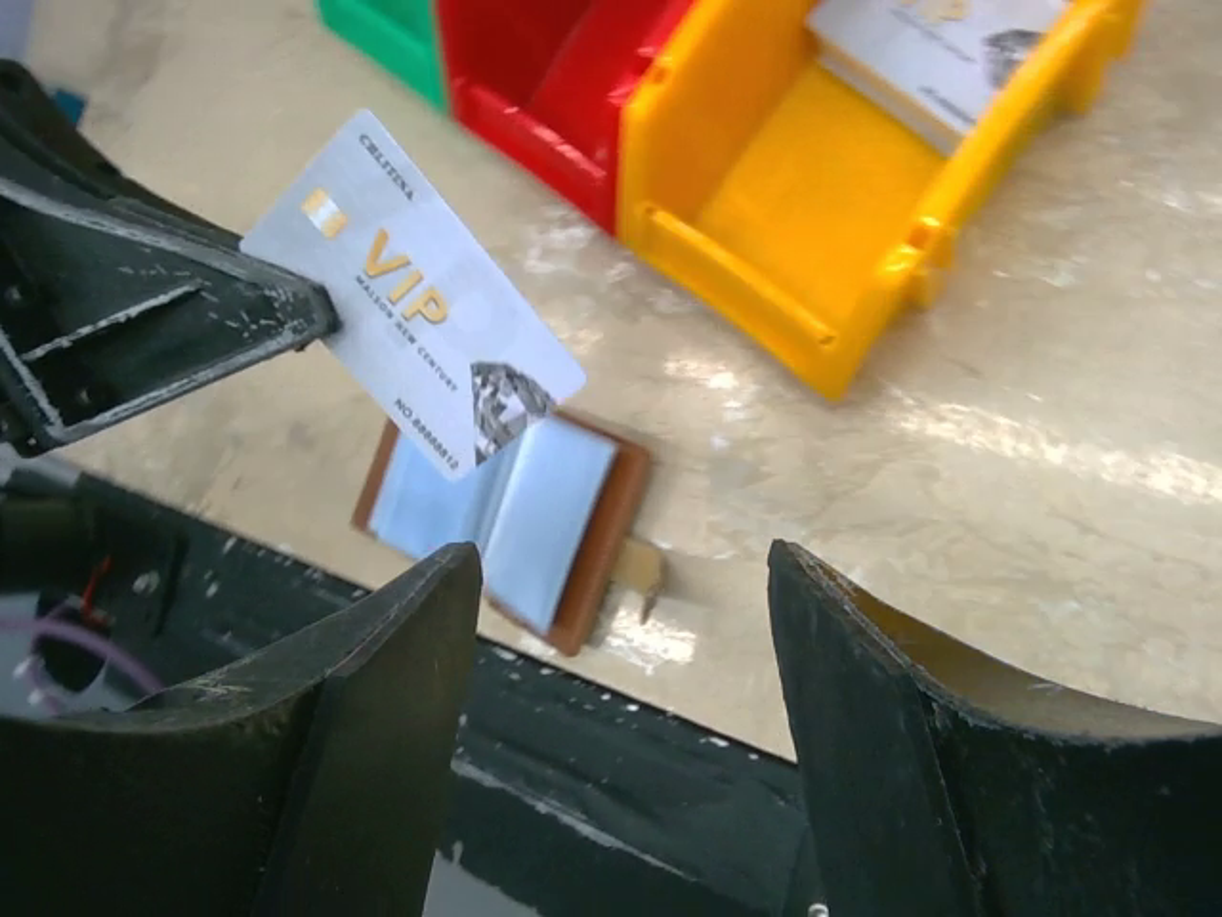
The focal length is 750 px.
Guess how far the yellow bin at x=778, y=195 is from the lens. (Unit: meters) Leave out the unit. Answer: 0.328
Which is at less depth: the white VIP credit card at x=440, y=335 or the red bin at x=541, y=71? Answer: white VIP credit card
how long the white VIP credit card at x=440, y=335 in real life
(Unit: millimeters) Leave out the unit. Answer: 82
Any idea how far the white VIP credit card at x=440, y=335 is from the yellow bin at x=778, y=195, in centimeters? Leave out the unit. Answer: 19.9
